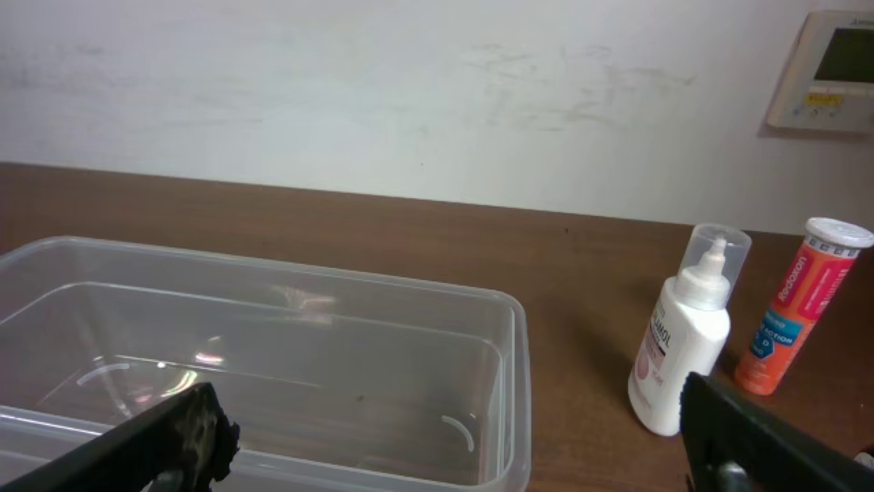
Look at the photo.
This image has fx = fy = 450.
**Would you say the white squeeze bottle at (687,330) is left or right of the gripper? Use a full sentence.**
To center on the white squeeze bottle at (687,330), the arm must translate right.

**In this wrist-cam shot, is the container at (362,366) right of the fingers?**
No.

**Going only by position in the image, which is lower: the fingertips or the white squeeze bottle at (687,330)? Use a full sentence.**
The fingertips are lower in the image.

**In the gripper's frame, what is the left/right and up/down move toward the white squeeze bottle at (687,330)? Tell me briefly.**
It's 5.9 in right and 3.3 in down.

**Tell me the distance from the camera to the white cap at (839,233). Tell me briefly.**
The depth of the white cap at (839,233) is 10.9 in.

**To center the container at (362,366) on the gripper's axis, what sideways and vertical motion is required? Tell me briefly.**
The gripper should go 2.0 in left and 5.2 in down.

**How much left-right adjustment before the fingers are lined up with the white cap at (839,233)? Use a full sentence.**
Measured left/right from the fingertips, the white cap at (839,233) sits 10.0 in right.

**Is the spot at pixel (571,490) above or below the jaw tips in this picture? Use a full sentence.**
In the picture, the spot at pixel (571,490) is below the jaw tips.

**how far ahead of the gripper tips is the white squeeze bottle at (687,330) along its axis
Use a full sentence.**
Along the tool axis, the white squeeze bottle at (687,330) sits beyond the tool tip by 5.8 in.

